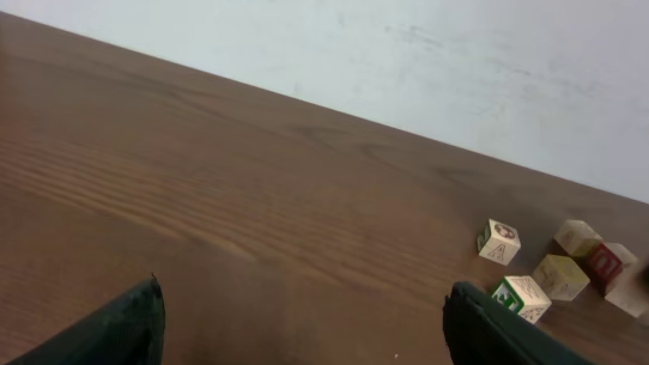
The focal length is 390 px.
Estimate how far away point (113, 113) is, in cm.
44.5
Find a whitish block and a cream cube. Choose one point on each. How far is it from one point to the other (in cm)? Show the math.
Whitish block: pixel (498, 242), depth ~ 38.3 cm
Cream cube: pixel (562, 280), depth ~ 35.8 cm
Difference across the image ~ 5.7 cm
Depth difference = 38.3 - 35.8 = 2.5 cm
Straight-line distance = sqrt(difference across the image**2 + depth difference**2) = sqrt(5.7**2 + 2.5**2) = 6.2 cm
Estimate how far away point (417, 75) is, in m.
0.567
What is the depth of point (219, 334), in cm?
25.8
